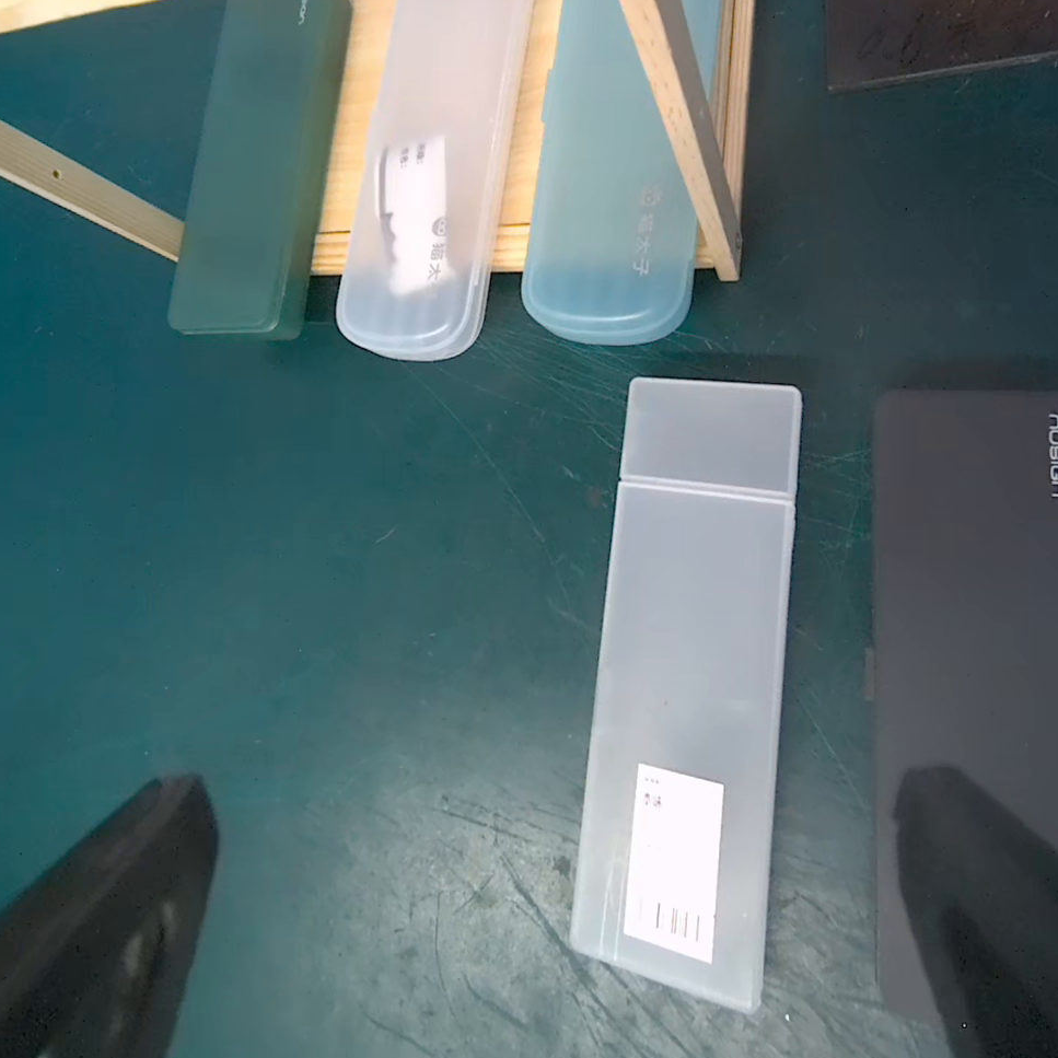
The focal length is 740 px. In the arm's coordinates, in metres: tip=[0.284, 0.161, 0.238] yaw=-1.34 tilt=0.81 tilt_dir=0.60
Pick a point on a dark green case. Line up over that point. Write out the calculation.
Dark green case: pixel (250, 228)
Spot straight below the gripper: (732, 711)
Error right in the picture ~ -0.231 m
Error up in the picture ~ 0.221 m
Picture right, in the arm's axes = (cos(yaw), sin(yaw)) = (cos(-1.34), sin(-1.34)) = (0.229, -0.973)
Picture up, in the arm's axes = (-sin(yaw), cos(yaw)) = (0.973, 0.229)
Move = error right * picture right + error up * picture up = -0.231 * (0.229, -0.973) + 0.221 * (0.973, 0.229) = (0.162, 0.275) m
Target = tip + move = (0.284, 0.161) + (0.162, 0.275) = (0.446, 0.436) m
Distance to move = sqrt(0.162**2 + 0.275**2) = 0.319 m
Lined up before moving (within 0.02 m)? 0.319 >= 0.02, so no
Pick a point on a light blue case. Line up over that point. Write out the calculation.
Light blue case: pixel (615, 222)
Spot straight below the gripper: (732, 711)
Error right in the picture ~ -0.034 m
Error up in the picture ~ 0.188 m
Picture right, in the arm's axes = (cos(yaw), sin(yaw)) = (cos(-1.34), sin(-1.34)) = (0.229, -0.973)
Picture up, in the arm's axes = (-sin(yaw), cos(yaw)) = (0.973, 0.229)
Move = error right * picture right + error up * picture up = -0.034 * (0.229, -0.973) + 0.188 * (0.973, 0.229) = (0.175, 0.076) m
Target = tip + move = (0.284, 0.161) + (0.175, 0.076) = (0.459, 0.237) m
Distance to move = sqrt(0.175**2 + 0.076**2) = 0.191 m
Lined up before moving (within 0.02 m)? 0.191 >= 0.02, so no
